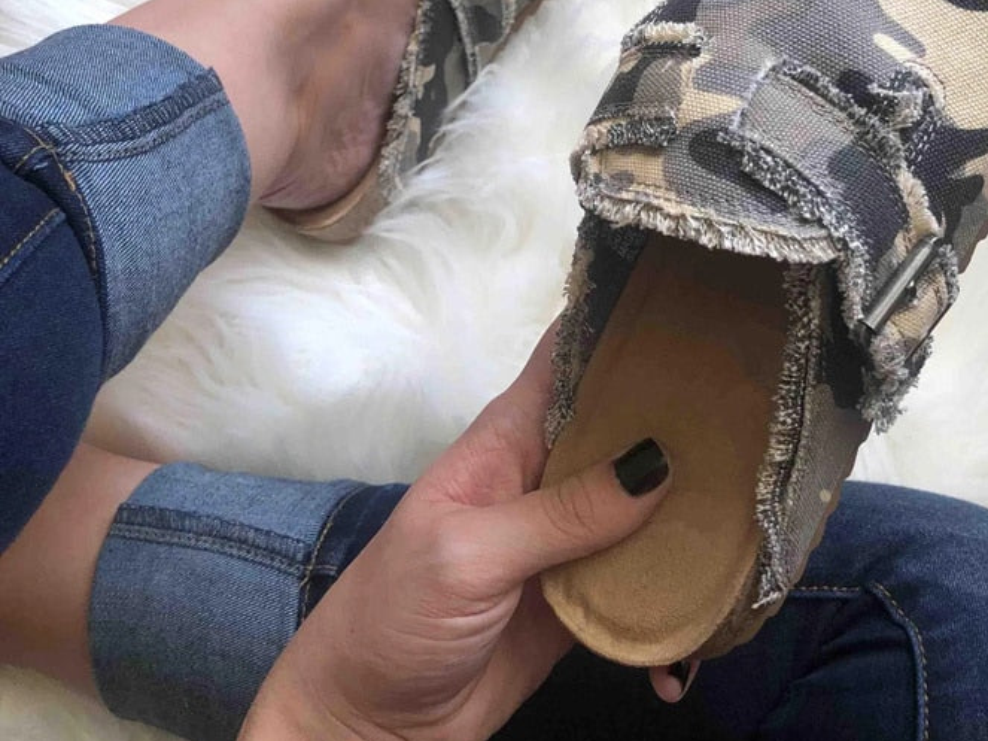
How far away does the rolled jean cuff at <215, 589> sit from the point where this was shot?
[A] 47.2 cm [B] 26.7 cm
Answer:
[A] 47.2 cm
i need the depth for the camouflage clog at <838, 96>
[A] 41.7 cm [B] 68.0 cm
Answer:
[A] 41.7 cm
